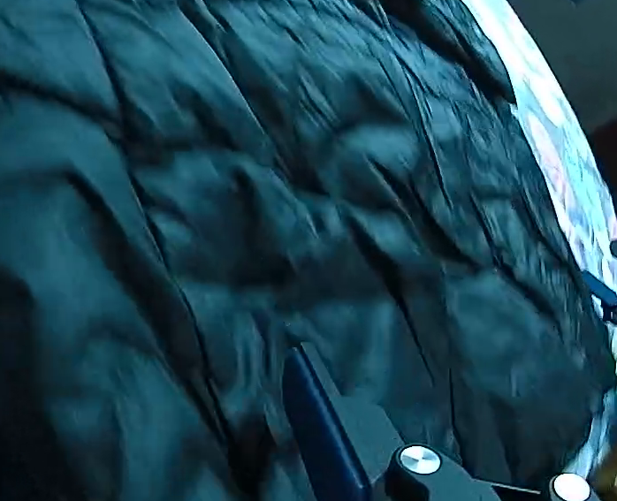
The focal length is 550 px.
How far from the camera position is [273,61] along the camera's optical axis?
0.192 metres

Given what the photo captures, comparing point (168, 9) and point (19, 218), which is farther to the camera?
point (168, 9)

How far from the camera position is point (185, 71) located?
15.5 centimetres

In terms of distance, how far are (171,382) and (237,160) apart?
71 millimetres

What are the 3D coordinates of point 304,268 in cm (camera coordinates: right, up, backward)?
(-0.1, -0.5, -16.0)

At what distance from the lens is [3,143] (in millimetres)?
106

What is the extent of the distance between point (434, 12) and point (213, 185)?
0.344 meters

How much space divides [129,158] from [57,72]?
0.030 metres

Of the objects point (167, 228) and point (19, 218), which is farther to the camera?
point (167, 228)

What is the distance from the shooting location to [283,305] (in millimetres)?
152

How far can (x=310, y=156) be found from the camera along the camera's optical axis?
0.612ft

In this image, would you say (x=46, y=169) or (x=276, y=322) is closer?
(x=46, y=169)

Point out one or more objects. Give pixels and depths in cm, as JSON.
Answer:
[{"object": "large black quilted jacket", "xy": [211, 108], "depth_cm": 15.6}]

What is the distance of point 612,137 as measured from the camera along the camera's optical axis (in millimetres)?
2659

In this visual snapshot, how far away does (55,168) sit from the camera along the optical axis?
110 millimetres

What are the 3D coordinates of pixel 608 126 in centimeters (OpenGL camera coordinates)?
(172.6, 63.0, -265.9)

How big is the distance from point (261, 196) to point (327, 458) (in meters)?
0.084

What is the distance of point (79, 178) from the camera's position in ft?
0.368
